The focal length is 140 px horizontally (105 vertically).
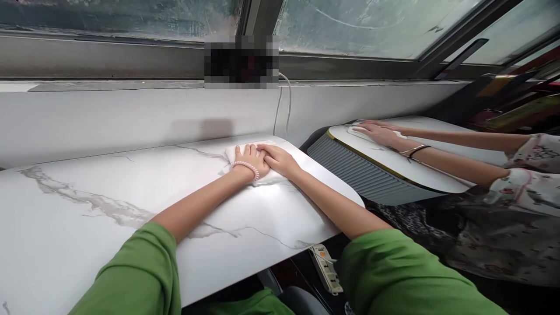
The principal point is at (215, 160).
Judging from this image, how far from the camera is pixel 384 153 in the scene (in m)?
0.478

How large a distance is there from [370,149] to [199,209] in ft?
2.120

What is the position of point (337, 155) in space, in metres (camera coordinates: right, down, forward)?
(0.467, -0.025, 0.537)

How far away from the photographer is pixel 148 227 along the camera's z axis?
18.9cm

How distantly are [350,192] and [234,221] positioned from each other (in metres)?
0.304

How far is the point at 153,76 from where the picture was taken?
13.86 inches

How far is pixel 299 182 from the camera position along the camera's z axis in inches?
11.93

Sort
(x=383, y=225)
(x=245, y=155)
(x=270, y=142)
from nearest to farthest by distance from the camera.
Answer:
(x=383, y=225) < (x=245, y=155) < (x=270, y=142)

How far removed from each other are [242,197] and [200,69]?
432mm

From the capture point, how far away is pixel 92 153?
1.151ft

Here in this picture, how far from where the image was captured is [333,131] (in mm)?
550

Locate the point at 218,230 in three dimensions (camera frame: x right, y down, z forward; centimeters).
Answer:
(0.5, 16.5, 24.9)

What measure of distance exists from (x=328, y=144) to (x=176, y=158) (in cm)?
59.0

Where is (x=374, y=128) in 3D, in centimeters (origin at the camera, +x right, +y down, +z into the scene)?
(60.3, -16.6, 53.3)

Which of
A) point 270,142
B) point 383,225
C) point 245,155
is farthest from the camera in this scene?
point 270,142

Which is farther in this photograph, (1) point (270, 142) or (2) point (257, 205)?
(1) point (270, 142)

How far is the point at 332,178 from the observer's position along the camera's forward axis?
14.51 inches

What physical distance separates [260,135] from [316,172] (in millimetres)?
238

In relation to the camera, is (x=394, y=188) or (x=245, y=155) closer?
(x=245, y=155)

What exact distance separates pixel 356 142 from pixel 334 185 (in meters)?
0.325

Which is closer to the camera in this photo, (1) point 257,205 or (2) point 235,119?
(1) point 257,205

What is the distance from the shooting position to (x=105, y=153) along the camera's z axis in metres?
0.364

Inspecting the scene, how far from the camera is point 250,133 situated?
0.511 metres
